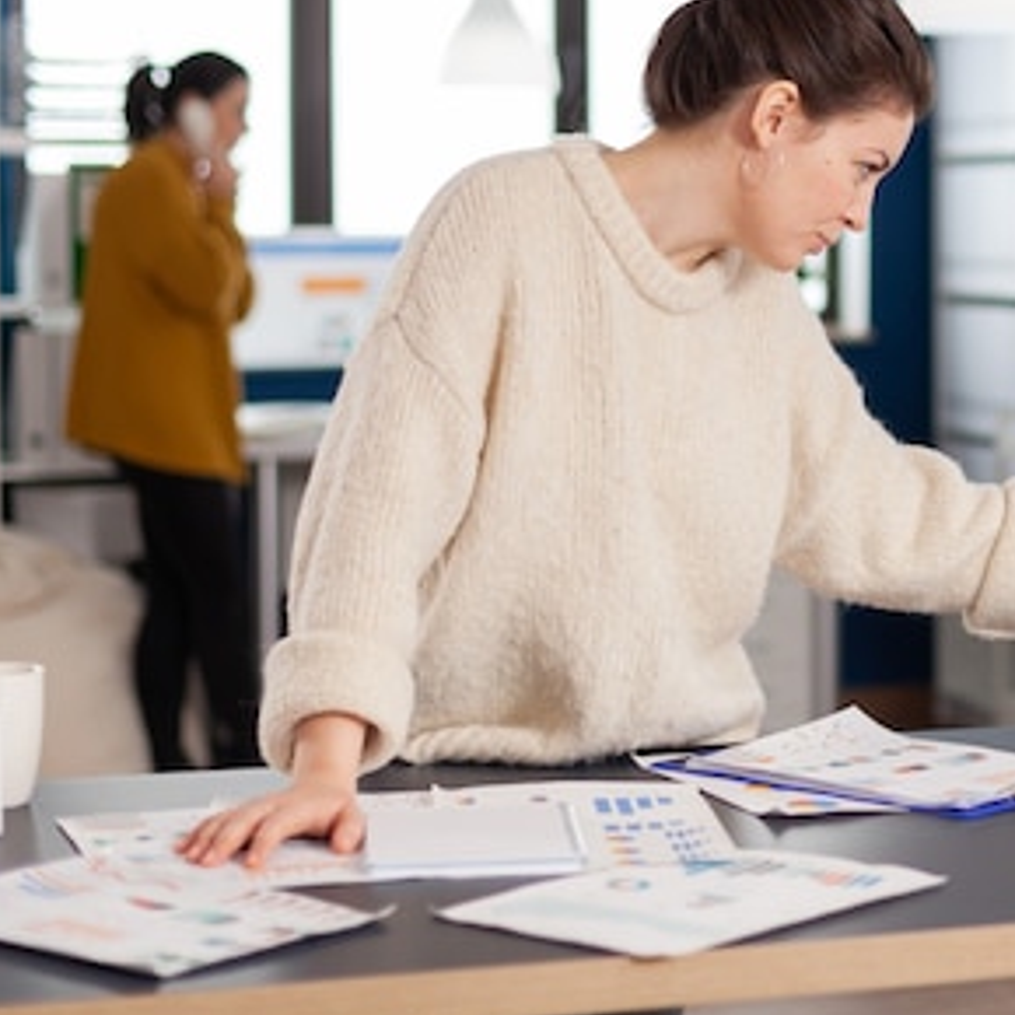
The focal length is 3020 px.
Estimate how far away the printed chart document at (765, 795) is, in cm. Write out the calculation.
Endpoints: (638, 756), (869, 813)
True size ~ 19.0 cm
Apparent size = sqrt((869 - 638)**2 + (813 - 756)**2) = 238 px
Distance from the camera = focal length * true size / apparent size = 3020 * 19.0 / 238 = 241.1 cm
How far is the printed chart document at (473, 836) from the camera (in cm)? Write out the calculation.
Endpoints: (365, 843), (579, 838)
True size ~ 15.9 cm
Apparent size = sqrt((579 - 365)**2 + (843 - 838)**2) = 214 px
Distance from the camera = focal length * true size / apparent size = 3020 * 15.9 / 214 = 224.4 cm
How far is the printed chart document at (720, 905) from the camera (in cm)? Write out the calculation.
Endpoints: (490, 930), (944, 876)
True size ~ 31.4 cm
Apparent size = sqrt((944 - 490)**2 + (930 - 876)**2) = 457 px
Distance from the camera = focal length * true size / apparent size = 3020 * 31.4 / 457 = 207.5 cm
